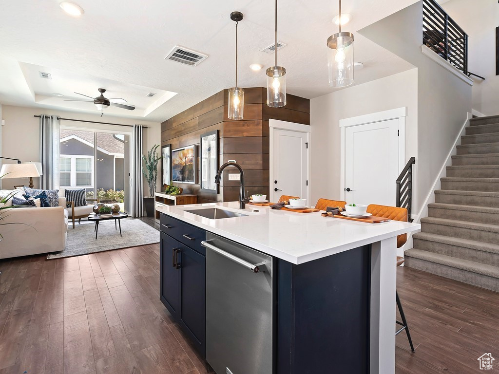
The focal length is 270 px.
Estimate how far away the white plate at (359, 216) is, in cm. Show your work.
Opposite edges: (340, 214), (371, 215)
Physical span ≈ 20.3 cm
Span in the image = sqrt((371 - 340)^2 + (215 - 214)^2) = 31 px
Depth = focal length * physical span / span in the image = 270 * 20.3 / 31 = 176.8 cm
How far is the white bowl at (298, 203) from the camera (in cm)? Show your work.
Opposite edges: (289, 202), (306, 202)
Physical span ≈ 14.5 cm
Span in the image = 306 - 289 = 17 px
Depth = focal length * physical span / span in the image = 270 * 14.5 / 17 = 230.3 cm
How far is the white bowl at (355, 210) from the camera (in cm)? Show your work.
Opposite edges: (345, 209), (366, 210)
Physical span ≈ 13.8 cm
Span in the image = sqrt((366 - 345)^2 + (210 - 209)^2) = 21 px
Depth = focal length * physical span / span in the image = 270 * 13.8 / 21 = 177.4 cm
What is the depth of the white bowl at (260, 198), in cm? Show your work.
Opposite edges: (251, 198), (266, 198)
Physical span ≈ 15.1 cm
Span in the image = 266 - 251 = 15 px
Depth = focal length * physical span / span in the image = 270 * 15.1 / 15 = 271.8 cm
